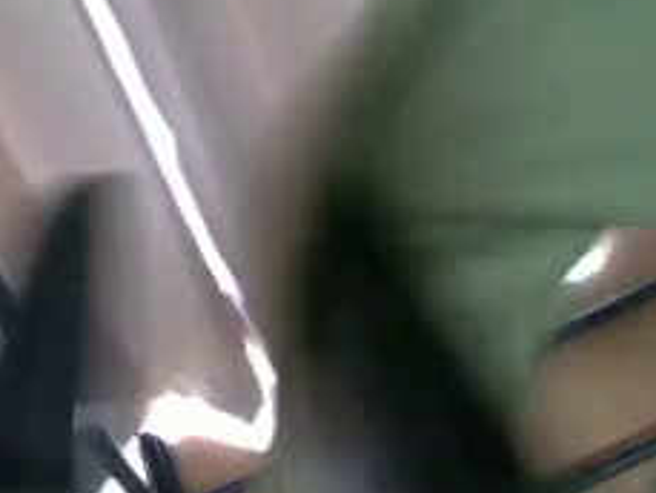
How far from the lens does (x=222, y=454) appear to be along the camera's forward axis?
1115 millimetres

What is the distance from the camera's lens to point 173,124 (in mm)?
769

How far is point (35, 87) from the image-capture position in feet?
2.338

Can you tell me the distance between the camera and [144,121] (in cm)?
75.8

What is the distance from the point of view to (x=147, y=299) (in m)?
0.949

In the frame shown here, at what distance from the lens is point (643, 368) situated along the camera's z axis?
1108 millimetres

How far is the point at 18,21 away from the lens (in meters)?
0.658

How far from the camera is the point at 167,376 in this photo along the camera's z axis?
1.067m

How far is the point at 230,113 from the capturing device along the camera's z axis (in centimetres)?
81.9
